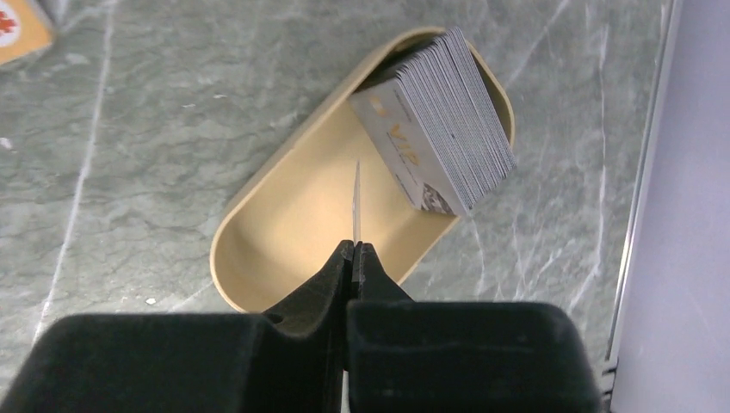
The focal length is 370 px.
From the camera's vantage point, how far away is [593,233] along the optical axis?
1.073 ft

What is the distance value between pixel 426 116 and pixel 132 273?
18.9 centimetres

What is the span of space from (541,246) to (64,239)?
1.077 feet

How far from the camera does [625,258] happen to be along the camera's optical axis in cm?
35.1

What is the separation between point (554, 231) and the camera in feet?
1.025

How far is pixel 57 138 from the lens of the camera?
189mm

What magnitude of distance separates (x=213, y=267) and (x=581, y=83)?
0.945 feet

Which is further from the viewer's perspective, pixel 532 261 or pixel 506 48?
pixel 532 261

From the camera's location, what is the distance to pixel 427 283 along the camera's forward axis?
0.283 metres

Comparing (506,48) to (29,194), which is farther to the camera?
(506,48)

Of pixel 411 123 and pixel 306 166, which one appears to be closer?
pixel 411 123

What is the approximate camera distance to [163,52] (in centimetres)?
19.5

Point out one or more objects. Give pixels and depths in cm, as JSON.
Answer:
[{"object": "tan oval tray", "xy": [284, 231], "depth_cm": 23.4}]

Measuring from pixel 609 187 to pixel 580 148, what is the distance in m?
0.052

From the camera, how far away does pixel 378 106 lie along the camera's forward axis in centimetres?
20.7

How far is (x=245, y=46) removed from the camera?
0.677 ft

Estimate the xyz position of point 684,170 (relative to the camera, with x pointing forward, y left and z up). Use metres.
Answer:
(0.339, -0.287, 0.031)

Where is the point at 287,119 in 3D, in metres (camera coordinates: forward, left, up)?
(0.223, 0.051, 0.051)
